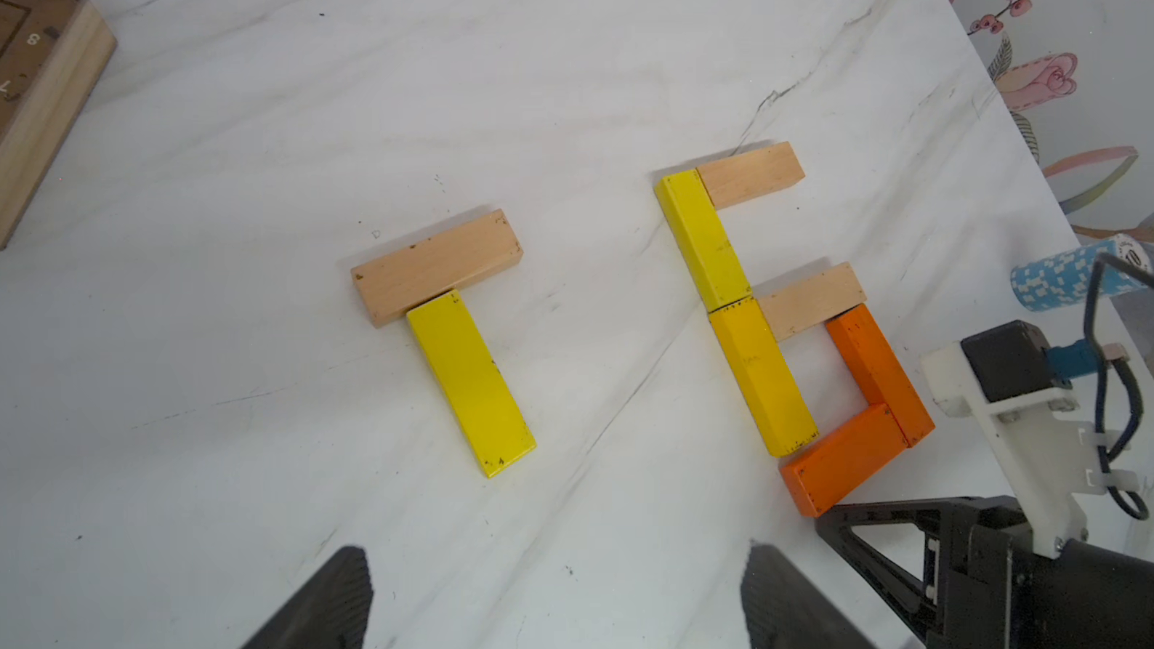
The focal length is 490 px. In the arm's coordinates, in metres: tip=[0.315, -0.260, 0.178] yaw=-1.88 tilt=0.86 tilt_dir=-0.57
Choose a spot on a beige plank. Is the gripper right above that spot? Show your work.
Beige plank: pixel (471, 251)
Going straight down, the gripper lands at: (467, 525)
Error right in the picture ~ -0.006 m
Error up in the picture ~ 0.131 m
Picture right, in the arm's axes = (cos(yaw), sin(yaw)) = (cos(-1.88), sin(-1.88)) = (-0.304, -0.953)
Picture up, in the arm's axes = (-sin(yaw), cos(yaw)) = (0.953, -0.304)
Move = error right * picture right + error up * picture up = -0.006 * (-0.304, -0.953) + 0.131 * (0.953, -0.304) = (0.127, -0.034) m
Target = tip + move = (0.315, -0.260) + (0.127, -0.034) = (0.442, -0.294) m
Distance to move = sqrt(0.127**2 + (-0.034)**2) = 0.131 m
Lined up (within 0.02 m)? 0.131 >= 0.02, so no
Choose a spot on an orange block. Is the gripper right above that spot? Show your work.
Orange block: pixel (834, 466)
Going straight down, the gripper lands at: (467, 525)
Error right in the picture ~ 0.216 m
Error up in the picture ~ 0.026 m
Picture right, in the arm's axes = (cos(yaw), sin(yaw)) = (cos(-1.88), sin(-1.88)) = (-0.304, -0.953)
Picture up, in the arm's axes = (-sin(yaw), cos(yaw)) = (0.953, -0.304)
Move = error right * picture right + error up * picture up = 0.216 * (-0.304, -0.953) + 0.026 * (0.953, -0.304) = (-0.041, -0.214) m
Target = tip + move = (0.315, -0.260) + (-0.041, -0.214) = (0.274, -0.474) m
Distance to move = sqrt((-0.041)**2 + (-0.214)**2) = 0.218 m
Lined up (within 0.02 m)? 0.218 >= 0.02, so no
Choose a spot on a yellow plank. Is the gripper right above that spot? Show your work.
Yellow plank: pixel (442, 324)
Going straight down, the gripper lands at: (467, 525)
Error right in the picture ~ -0.020 m
Error up in the picture ~ 0.091 m
Picture right, in the arm's axes = (cos(yaw), sin(yaw)) = (cos(-1.88), sin(-1.88)) = (-0.304, -0.953)
Picture up, in the arm's axes = (-sin(yaw), cos(yaw)) = (0.953, -0.304)
Move = error right * picture right + error up * picture up = -0.020 * (-0.304, -0.953) + 0.091 * (0.953, -0.304) = (0.093, -0.009) m
Target = tip + move = (0.315, -0.260) + (0.093, -0.009) = (0.408, -0.269) m
Distance to move = sqrt(0.093**2 + (-0.009)**2) = 0.093 m
Lined up (within 0.02 m)? 0.093 >= 0.02, so no
